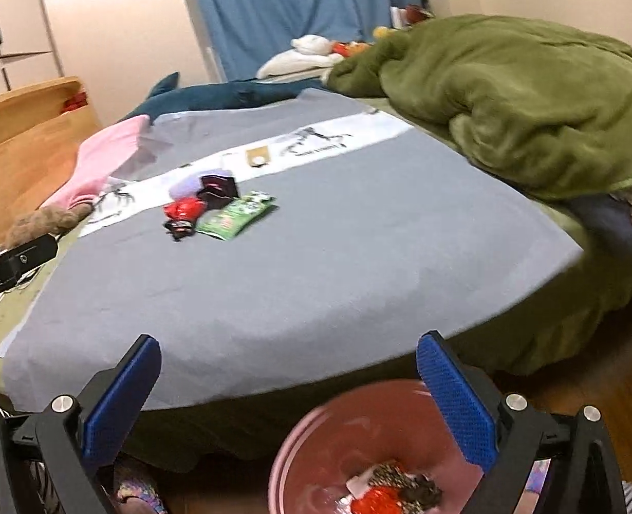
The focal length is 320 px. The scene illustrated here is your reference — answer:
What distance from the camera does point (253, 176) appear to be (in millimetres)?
681

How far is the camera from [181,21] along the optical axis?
3.755 ft

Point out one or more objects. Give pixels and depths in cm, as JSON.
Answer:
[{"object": "pink bin", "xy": [319, 495], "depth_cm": 38.0}]

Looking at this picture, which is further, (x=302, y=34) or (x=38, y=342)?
(x=302, y=34)

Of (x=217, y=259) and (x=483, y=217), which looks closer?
(x=483, y=217)

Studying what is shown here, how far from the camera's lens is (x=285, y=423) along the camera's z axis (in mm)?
381

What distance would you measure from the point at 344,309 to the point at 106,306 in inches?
13.85

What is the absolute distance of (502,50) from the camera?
16.23 inches

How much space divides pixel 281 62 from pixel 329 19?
62.9 centimetres

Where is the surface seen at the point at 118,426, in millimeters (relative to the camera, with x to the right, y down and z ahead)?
(-57, 51, 70)

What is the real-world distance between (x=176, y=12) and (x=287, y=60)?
686 millimetres

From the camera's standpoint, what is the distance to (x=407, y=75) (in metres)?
0.755

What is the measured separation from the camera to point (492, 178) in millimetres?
411

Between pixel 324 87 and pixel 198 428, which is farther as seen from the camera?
pixel 324 87

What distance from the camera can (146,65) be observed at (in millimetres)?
1228

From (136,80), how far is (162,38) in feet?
0.869

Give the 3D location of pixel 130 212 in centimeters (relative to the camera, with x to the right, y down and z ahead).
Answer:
(-46.3, -11.2, 68.8)

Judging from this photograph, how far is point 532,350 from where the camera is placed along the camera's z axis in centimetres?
42.4
